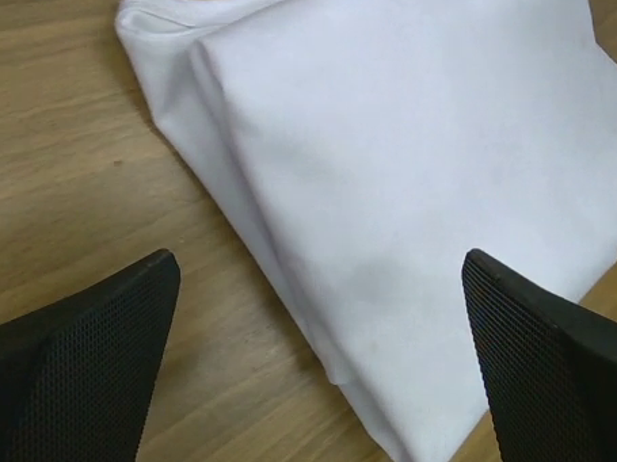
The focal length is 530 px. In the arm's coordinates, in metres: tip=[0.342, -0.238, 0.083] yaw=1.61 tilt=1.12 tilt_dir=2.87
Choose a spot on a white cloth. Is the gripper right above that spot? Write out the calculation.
White cloth: at (407, 103)
Spot straight below the gripper: (231, 267)
Error right in the picture ≈ 0.059 m
Error up in the picture ≈ 0.065 m
Picture right, in the arm's axes = (cos(yaw), sin(yaw)) = (cos(1.61), sin(1.61)) = (-0.039, 0.999)
Picture up, in the arm's axes = (-sin(yaw), cos(yaw)) = (-0.999, -0.039)
Move = error right × picture right + error up × picture up = 0.059 × (-0.039, 0.999) + 0.065 × (-0.999, -0.039) = (-0.067, 0.056) m
Target = tip + move = (0.342, -0.238) + (-0.067, 0.056) = (0.275, -0.182) m
Distance to move = √((-0.067)² + 0.056²) = 0.087 m
Lined up (within 0.02 m)? 0.087 ≥ 0.02, so no
